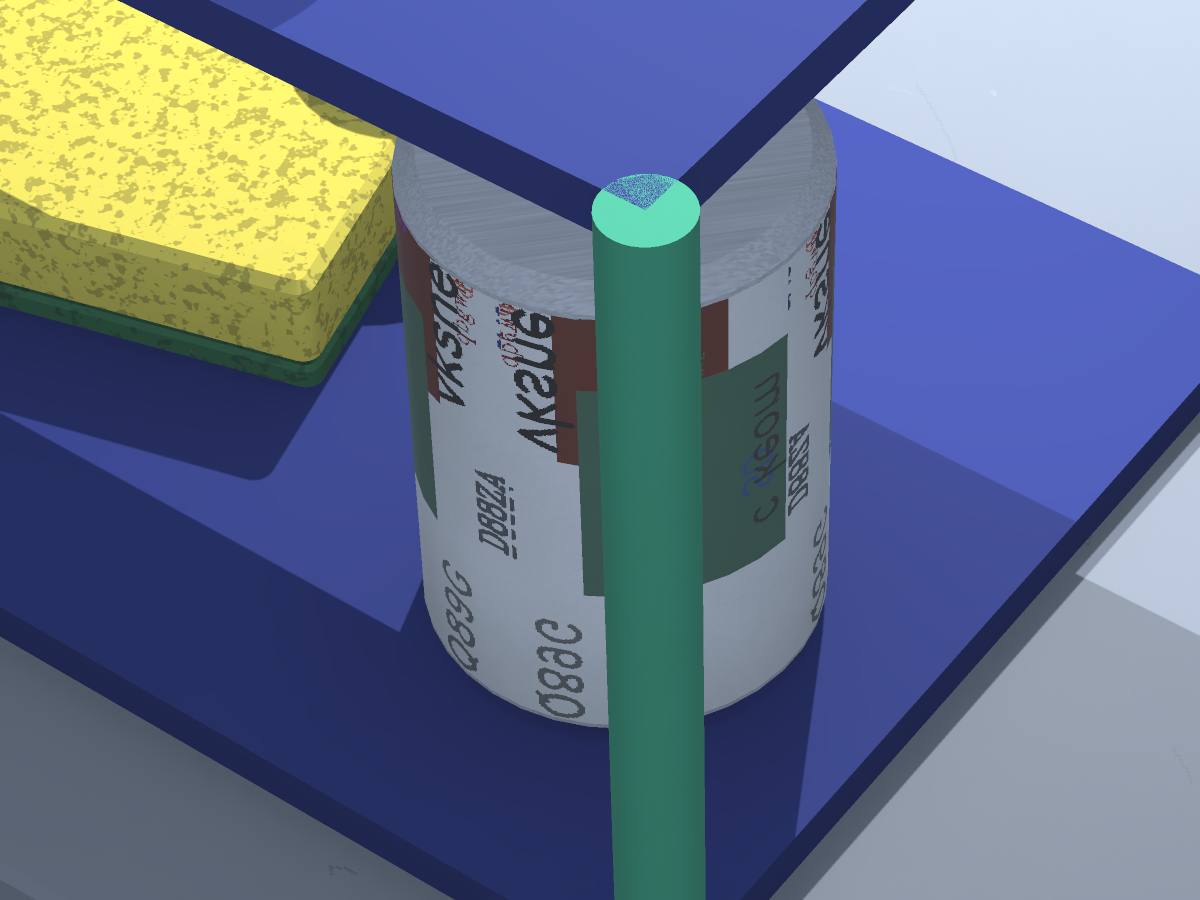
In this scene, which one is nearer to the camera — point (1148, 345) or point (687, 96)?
point (687, 96)

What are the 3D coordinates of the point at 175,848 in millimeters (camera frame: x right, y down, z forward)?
(-75, 71, 760)

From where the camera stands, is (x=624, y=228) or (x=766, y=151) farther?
(x=766, y=151)

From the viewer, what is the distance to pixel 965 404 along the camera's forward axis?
32.26 inches

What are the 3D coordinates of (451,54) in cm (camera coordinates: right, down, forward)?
(-2.2, -5.7, 62.0)

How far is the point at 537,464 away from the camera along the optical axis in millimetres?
715

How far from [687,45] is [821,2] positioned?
22mm

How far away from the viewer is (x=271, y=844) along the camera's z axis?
760 millimetres

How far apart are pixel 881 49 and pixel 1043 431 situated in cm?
12.5

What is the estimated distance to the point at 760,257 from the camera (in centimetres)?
69.2

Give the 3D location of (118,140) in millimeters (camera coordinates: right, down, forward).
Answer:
(-94, -60, 836)

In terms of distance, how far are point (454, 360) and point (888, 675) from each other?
0.113m

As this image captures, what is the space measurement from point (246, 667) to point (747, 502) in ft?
0.349

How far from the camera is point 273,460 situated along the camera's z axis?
813mm

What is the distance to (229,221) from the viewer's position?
81.9 cm

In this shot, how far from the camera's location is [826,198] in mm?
704

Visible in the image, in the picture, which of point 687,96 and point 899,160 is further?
point 899,160

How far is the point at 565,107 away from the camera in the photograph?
2.006 ft

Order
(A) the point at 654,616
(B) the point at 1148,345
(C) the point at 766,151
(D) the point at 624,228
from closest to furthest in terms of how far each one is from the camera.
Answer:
(D) the point at 624,228 < (A) the point at 654,616 < (C) the point at 766,151 < (B) the point at 1148,345

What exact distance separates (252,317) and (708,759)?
13.0cm

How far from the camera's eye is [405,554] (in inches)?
31.32

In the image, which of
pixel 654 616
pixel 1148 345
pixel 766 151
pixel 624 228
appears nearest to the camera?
pixel 624 228

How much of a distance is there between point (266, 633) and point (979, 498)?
0.136 meters
